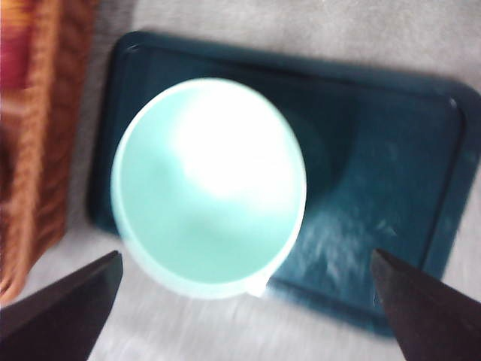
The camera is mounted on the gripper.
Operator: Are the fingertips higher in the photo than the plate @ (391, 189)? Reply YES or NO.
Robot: NO
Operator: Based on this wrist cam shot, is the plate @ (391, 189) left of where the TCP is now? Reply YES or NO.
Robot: NO
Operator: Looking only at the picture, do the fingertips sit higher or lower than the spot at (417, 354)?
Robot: higher
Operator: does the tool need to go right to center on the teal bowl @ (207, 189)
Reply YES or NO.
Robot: NO
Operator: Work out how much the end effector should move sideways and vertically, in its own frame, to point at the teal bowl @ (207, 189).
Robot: 1.2 inches to the left, then 1.0 inches down
